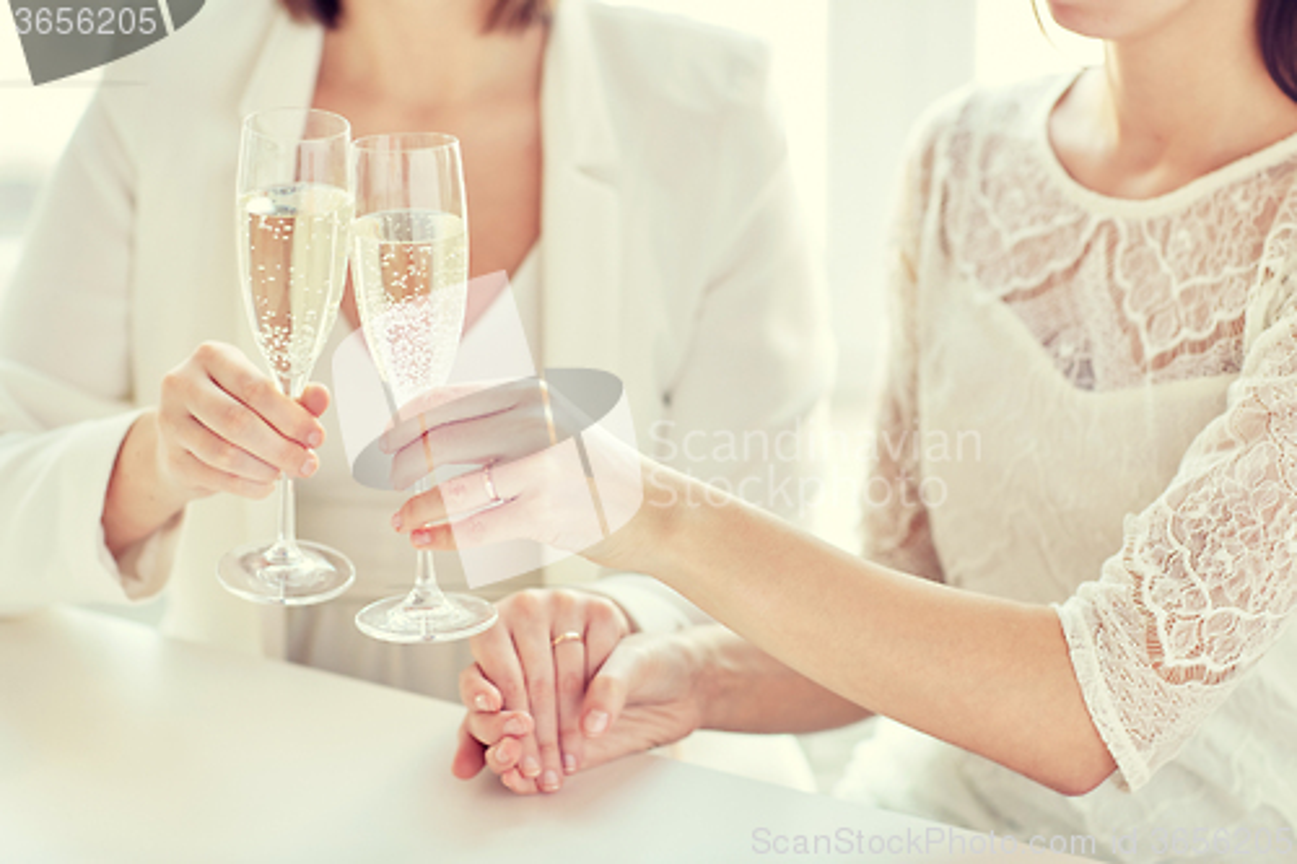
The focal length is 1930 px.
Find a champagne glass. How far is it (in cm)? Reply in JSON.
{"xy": [416, 330], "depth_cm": 87.1}
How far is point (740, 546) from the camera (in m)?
0.921
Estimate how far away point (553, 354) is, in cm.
126.3
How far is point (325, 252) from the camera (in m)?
0.876
